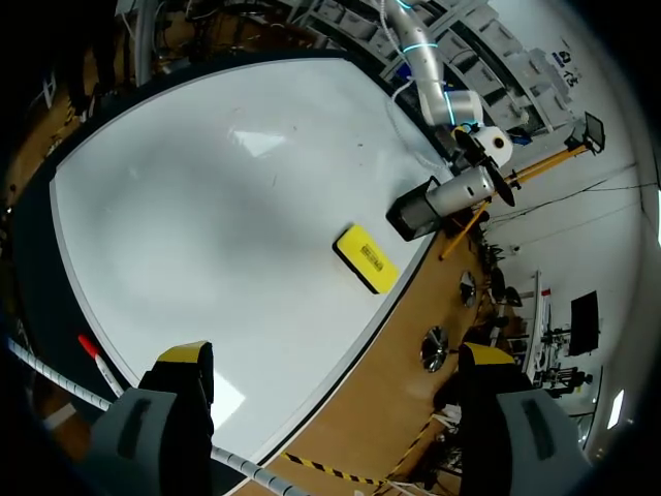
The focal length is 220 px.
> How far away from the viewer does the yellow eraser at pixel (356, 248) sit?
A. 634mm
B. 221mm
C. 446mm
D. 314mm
D
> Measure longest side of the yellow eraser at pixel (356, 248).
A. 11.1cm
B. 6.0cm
A
